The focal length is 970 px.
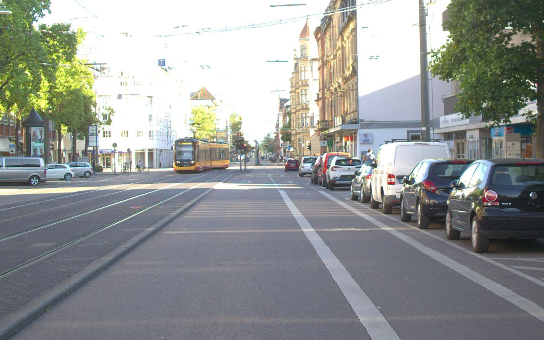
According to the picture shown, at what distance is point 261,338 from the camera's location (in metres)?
8.53

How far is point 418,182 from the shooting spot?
22101 millimetres

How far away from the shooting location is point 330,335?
8.73 m

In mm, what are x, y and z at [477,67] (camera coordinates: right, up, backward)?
(6766, 3213, -31651)

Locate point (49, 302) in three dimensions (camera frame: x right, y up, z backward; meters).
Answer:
(-2.32, -1.42, -10.23)

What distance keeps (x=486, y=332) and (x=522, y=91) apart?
877 inches

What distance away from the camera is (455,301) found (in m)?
10.6

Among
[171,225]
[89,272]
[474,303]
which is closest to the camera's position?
[474,303]

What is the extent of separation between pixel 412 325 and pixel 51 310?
3563 mm

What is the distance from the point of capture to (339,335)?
872 centimetres

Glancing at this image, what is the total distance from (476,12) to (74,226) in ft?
49.4

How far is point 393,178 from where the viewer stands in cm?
2592

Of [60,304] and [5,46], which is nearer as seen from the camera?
[60,304]

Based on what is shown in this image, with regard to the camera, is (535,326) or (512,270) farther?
(512,270)

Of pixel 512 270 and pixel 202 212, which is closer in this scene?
pixel 512 270

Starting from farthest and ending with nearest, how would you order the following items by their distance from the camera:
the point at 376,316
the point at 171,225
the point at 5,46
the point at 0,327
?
1. the point at 5,46
2. the point at 171,225
3. the point at 376,316
4. the point at 0,327

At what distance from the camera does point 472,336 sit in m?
8.65

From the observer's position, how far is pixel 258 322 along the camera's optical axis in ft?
30.4

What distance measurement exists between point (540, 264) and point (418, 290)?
3362 mm

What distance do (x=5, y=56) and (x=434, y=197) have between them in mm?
49143

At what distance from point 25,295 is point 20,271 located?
2.47 metres

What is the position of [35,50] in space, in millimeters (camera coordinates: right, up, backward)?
(-16232, 8000, -67113)

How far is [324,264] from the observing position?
14.1 metres
